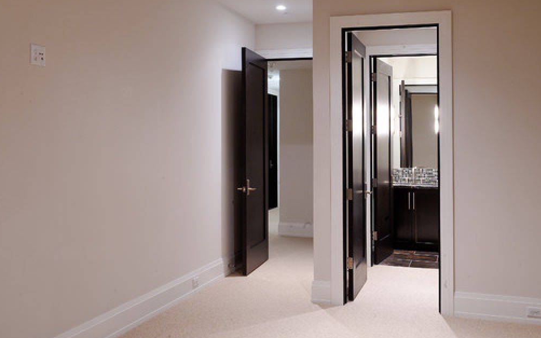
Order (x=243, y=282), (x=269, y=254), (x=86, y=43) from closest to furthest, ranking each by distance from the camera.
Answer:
(x=86, y=43) → (x=243, y=282) → (x=269, y=254)

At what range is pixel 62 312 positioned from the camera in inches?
119

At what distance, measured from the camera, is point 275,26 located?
18.9 ft

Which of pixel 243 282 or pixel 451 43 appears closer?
pixel 451 43

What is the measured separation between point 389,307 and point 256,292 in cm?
116

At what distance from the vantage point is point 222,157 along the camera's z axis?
16.8ft

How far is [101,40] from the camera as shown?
10.9ft

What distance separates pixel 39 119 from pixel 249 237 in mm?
2808

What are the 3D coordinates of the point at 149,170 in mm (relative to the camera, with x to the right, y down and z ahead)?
(-922, 11, 3883)

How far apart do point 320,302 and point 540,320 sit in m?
1.65

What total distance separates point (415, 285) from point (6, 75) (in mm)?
3782

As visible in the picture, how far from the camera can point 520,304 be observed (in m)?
3.80

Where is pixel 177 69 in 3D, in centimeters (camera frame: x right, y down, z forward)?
(-78, -84, 425)

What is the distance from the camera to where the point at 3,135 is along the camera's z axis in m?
2.61

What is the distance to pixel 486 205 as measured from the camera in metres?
3.87

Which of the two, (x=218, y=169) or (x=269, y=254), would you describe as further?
(x=269, y=254)

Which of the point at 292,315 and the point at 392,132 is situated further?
the point at 392,132

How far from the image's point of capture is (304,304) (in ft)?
13.7

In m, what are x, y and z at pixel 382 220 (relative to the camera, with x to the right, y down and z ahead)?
(1.25, 0.58, 5.68)

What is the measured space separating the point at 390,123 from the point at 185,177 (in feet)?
9.13

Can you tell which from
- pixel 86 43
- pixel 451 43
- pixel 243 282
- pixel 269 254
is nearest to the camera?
pixel 86 43

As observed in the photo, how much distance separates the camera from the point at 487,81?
3.82m

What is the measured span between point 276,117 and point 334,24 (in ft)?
21.5
